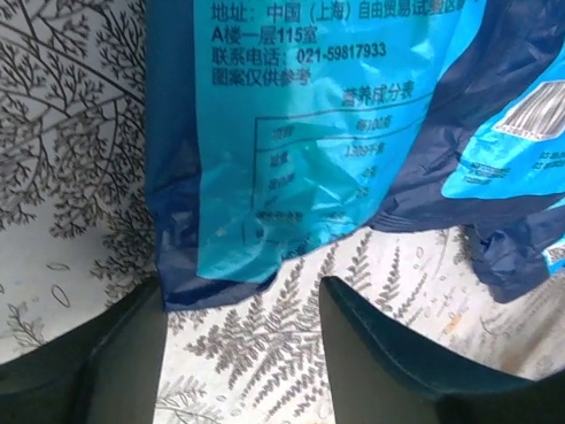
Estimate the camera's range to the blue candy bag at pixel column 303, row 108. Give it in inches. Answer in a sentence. The camera sees the blue candy bag at pixel column 303, row 108 at a depth of 3.9 inches.
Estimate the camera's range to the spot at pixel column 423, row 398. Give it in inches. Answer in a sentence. The camera sees the spot at pixel column 423, row 398 at a depth of 2.3 inches.
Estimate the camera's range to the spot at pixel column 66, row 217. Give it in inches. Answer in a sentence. The camera sees the spot at pixel column 66, row 217 at a depth of 4.6 inches.
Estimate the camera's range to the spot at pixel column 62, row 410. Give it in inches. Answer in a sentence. The camera sees the spot at pixel column 62, row 410 at a depth of 2.4 inches.
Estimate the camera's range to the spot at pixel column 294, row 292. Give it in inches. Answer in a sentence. The camera sees the spot at pixel column 294, row 292 at a depth of 7.7 inches.
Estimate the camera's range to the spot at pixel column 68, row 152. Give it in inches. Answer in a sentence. The camera sees the spot at pixel column 68, row 152 at a depth of 4.4 inches.
